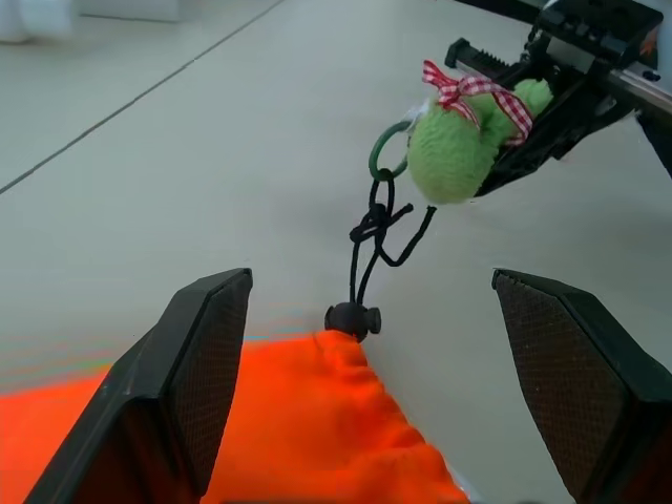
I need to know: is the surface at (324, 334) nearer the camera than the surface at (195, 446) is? no
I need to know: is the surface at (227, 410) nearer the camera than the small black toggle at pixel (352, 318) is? yes
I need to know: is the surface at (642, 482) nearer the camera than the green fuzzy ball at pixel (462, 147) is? yes
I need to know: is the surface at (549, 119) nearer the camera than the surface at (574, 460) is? no
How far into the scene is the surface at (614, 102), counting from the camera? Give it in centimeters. 17cm
